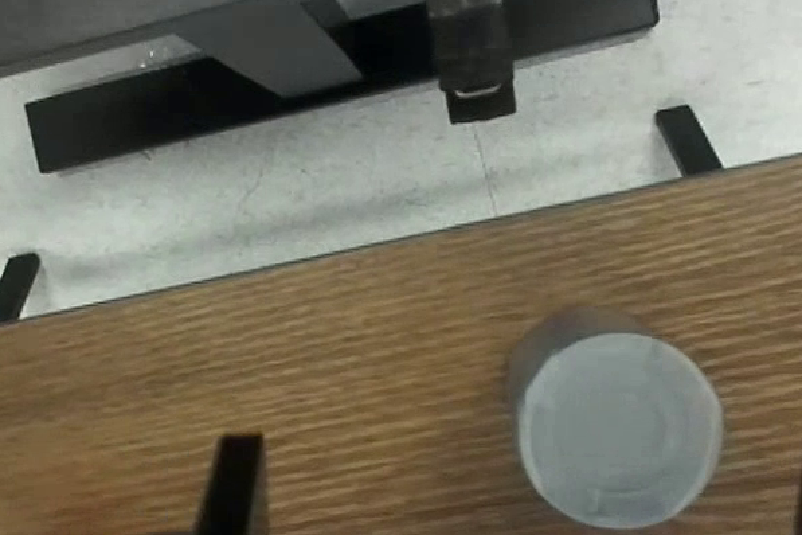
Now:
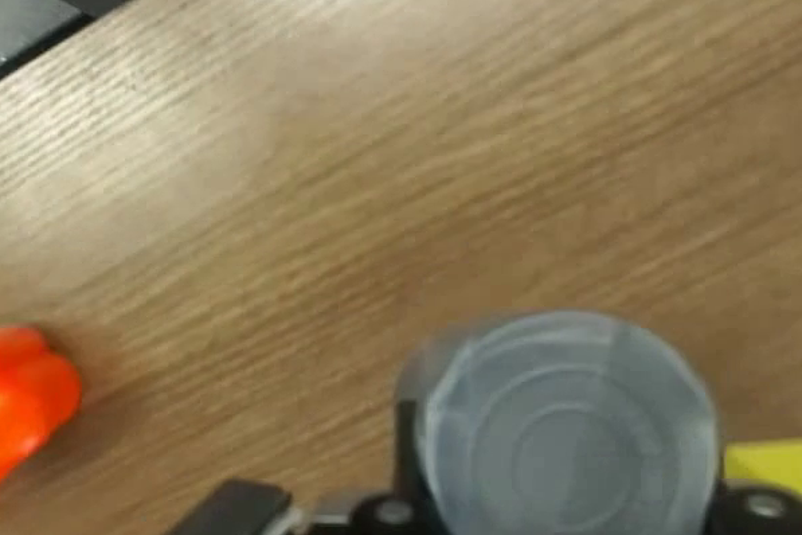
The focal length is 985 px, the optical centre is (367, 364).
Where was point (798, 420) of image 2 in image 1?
out of view
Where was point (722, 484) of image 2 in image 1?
on the gripper
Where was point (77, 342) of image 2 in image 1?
out of view
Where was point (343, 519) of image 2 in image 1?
on the gripper
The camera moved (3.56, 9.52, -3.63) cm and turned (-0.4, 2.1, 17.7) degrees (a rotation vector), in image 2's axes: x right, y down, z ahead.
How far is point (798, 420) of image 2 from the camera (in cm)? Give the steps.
In image 1: out of view, so can't triangulate
Depth by eye: about 31.9 cm
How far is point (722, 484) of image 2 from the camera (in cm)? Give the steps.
In image 1: it moves with the camera, so can't triangulate
Depth by eye: about 13.9 cm
